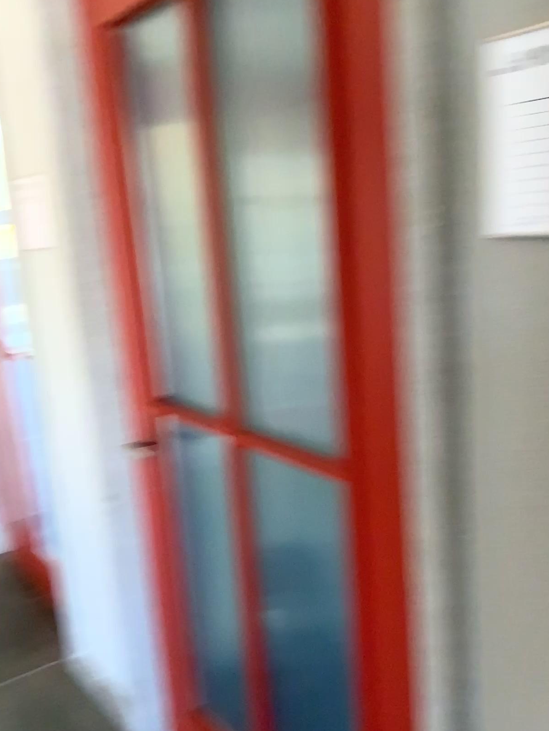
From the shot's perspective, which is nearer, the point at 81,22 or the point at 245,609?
the point at 81,22

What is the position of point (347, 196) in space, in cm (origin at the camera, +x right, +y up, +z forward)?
(11, 26, 112)

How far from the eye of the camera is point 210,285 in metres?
1.68

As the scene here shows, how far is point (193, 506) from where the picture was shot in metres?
2.22

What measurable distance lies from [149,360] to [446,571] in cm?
111

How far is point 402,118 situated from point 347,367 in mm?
428

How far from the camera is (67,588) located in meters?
2.70

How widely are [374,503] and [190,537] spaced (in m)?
1.20

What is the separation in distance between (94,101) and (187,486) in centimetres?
109

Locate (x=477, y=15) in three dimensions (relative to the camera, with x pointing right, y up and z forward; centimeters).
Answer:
(23, 39, 81)

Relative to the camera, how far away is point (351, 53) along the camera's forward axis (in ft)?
3.45

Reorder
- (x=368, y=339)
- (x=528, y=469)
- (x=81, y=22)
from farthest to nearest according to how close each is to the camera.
1. (x=81, y=22)
2. (x=368, y=339)
3. (x=528, y=469)

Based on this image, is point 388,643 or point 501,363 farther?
point 388,643

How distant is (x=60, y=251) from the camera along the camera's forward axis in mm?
2076

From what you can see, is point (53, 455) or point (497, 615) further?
point (53, 455)

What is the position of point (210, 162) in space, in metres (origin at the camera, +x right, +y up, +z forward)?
(-0.15, 0.47, 1.69)

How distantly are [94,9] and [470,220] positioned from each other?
1305mm

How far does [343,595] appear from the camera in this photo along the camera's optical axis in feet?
4.44

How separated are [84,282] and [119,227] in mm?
222

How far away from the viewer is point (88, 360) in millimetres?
2079

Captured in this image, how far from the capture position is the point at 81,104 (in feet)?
6.13

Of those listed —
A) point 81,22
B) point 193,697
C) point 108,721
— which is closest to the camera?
point 81,22

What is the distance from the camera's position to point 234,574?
2026 millimetres
